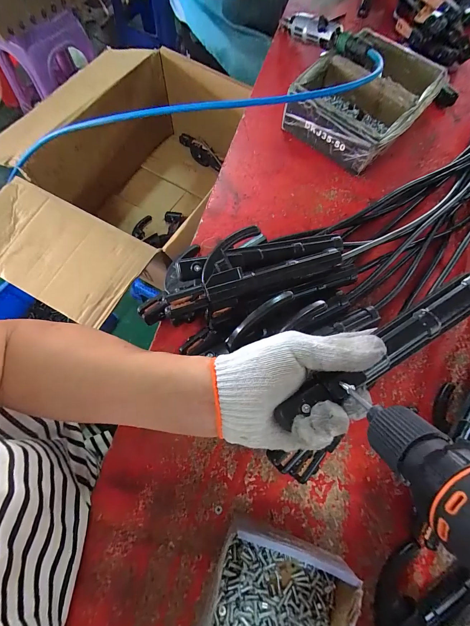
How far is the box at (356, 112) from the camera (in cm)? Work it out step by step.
Edges: (402, 46), (313, 148)
Physical size parallel to the image plane ≈ 24.3 cm
Apparent size = sqrt((402 - 313)^2 + (148 - 46)^2) = 135 px
Focal length ≈ 280 px
Distance = focal length * physical size / apparent size = 280 * 24.3 / 135 = 50.4 cm
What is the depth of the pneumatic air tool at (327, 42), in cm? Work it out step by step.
Edges: (280, 25), (371, 63)
Physical size parallel to the image plane ≈ 18.9 cm
Apparent size = sqrt((371 - 280)^2 + (63 - 25)^2) = 99 px
Distance = focal length * physical size / apparent size = 280 * 18.9 / 99 = 53.5 cm
